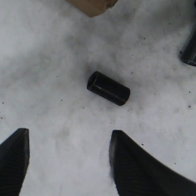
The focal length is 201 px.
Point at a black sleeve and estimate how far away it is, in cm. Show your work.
Pixel: (108, 87)
Endpoints: (89, 78), (127, 98)
Span in pixels = √((127 - 89)² + (98 - 78)²) = 43 px
True span ≈ 3.6 cm
Distance from the camera = focal length × true span / span in pixels = 201 × 3.6 / 43 = 16.8 cm
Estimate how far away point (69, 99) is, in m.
0.18
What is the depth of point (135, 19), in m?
0.17
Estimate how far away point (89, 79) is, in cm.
17.2
